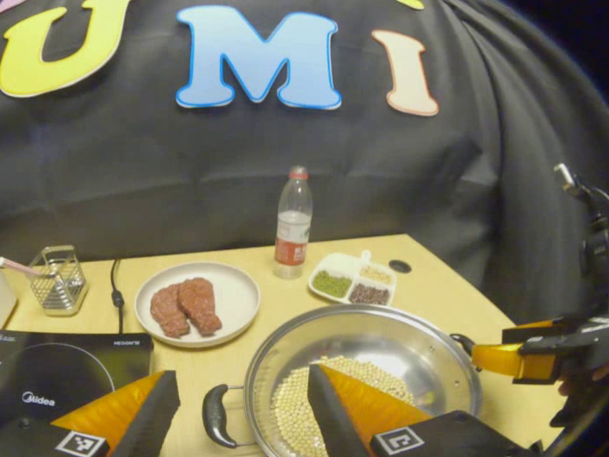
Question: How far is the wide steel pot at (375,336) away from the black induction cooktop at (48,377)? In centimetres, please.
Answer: 44.2 cm

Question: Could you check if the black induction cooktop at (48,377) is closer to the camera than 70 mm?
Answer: No

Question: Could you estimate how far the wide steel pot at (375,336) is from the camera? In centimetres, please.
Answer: 35.3 cm

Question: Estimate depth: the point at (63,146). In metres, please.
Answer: 0.370 m

